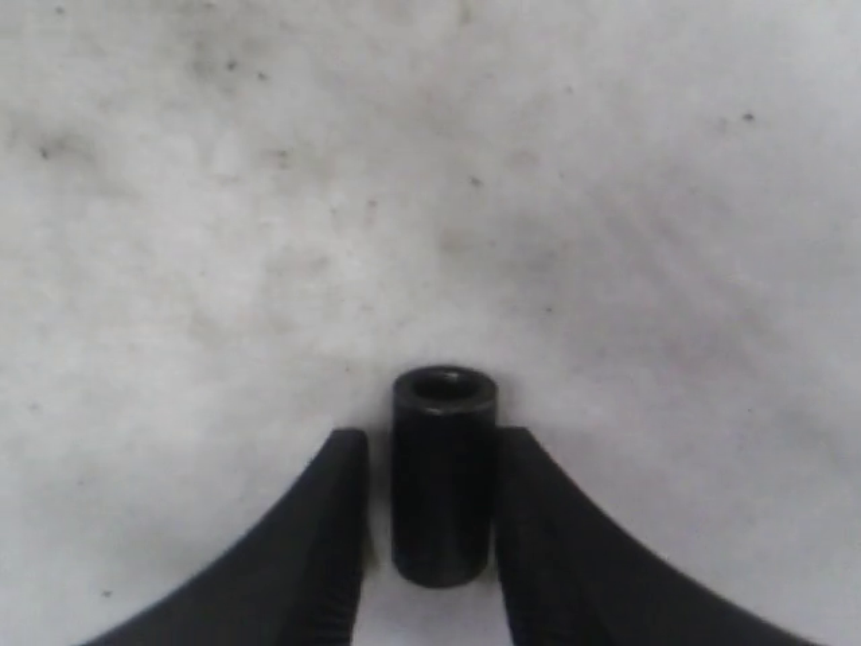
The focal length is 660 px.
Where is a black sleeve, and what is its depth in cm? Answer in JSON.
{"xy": [444, 485], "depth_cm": 10.8}
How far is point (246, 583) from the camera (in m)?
0.07
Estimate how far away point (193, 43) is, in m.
0.10
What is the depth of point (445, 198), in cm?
11.1
